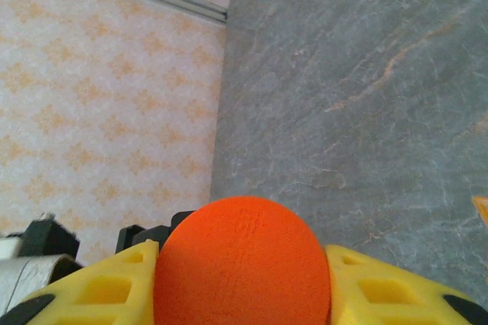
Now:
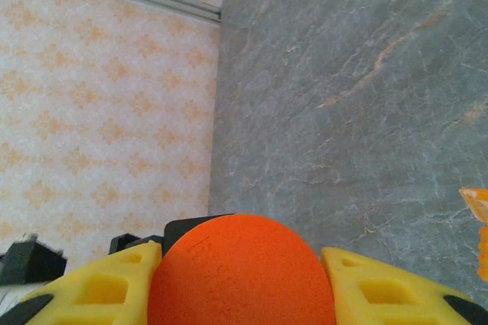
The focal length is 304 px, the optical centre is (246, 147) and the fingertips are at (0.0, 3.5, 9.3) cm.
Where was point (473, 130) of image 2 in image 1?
[484, 140]
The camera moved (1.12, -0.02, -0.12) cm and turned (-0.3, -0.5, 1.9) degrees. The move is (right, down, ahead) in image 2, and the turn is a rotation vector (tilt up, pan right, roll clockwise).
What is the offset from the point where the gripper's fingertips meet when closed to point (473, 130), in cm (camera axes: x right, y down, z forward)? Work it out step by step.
In image 1: (484, 140)
Lens distortion: small
Corrected for the turn = (484, 140) rotated by (0.3, 0.5, -1.9) degrees = (488, 130)
Disparity in x = 488 - 473 = 15 px
Pixels from centre = 488 - 246 = 242 px
Depth = (focal length * move right - pixels from centre * move ahead) / disparity = (304 * 1.12 - 242 * (-0.12)) / 15 = (340.48 - (-29.04)) / 15 = 369.52 / 15 = 24.6 cm
Right of the camera ~ 18.6 cm
Down from the camera ~ -1.3 cm
Offset = (right, down, depth) - fingertips = (18.6, -1.3, 24.6) - (0.0, 3.5, 9.3) = (18.6, -4.8, 15.3) cm
Between the fingers? no
